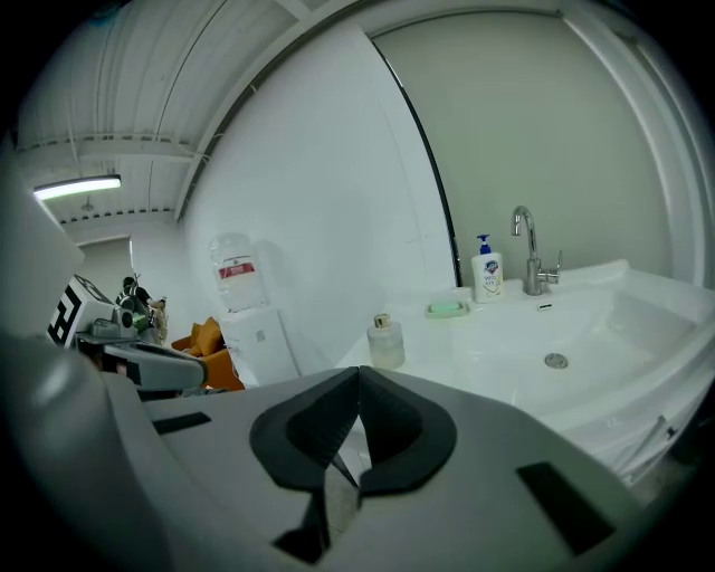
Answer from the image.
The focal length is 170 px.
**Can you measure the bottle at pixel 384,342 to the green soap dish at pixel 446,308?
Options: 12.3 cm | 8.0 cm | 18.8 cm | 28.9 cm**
28.9 cm

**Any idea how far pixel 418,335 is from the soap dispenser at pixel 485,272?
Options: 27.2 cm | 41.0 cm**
27.2 cm

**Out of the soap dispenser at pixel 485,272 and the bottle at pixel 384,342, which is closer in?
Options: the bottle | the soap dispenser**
the bottle

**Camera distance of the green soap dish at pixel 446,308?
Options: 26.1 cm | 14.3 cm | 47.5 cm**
47.5 cm

